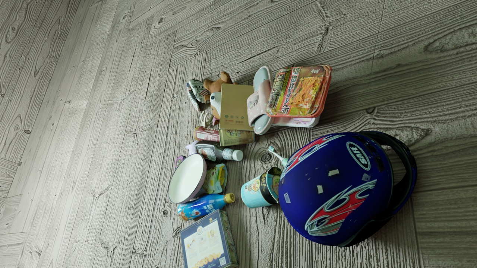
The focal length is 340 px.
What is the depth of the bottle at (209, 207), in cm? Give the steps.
Edges: (178, 214), (234, 195)
Physical size ≈ 19.9 cm
Apparent size = sqrt((234 - 178)^2 + (214 - 195)^2) = 59 px
Distance from the camera = focal length * physical size / apparent size = 340 * 19.9 / 59 = 114.7 cm
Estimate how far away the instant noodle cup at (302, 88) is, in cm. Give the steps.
Edges: (270, 92), (327, 92)
Physical size ≈ 16.4 cm
Apparent size = 327 - 270 = 57 px
Distance from the camera = focal length * physical size / apparent size = 340 * 16.4 / 57 = 97.8 cm
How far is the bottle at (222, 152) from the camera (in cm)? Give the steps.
Edges: (195, 146), (242, 158)
Physical size ≈ 17.0 cm
Apparent size = sqrt((242 - 195)^2 + (158 - 146)^2) = 49 px
Distance from the camera = focal length * physical size / apparent size = 340 * 17.0 / 49 = 118.0 cm
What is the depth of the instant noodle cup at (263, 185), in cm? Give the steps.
Edges: (270, 167), (270, 205)
Physical size ≈ 11.1 cm
Apparent size = 205 - 167 = 38 px
Distance from the camera = focal length * physical size / apparent size = 340 * 11.1 / 38 = 99.3 cm
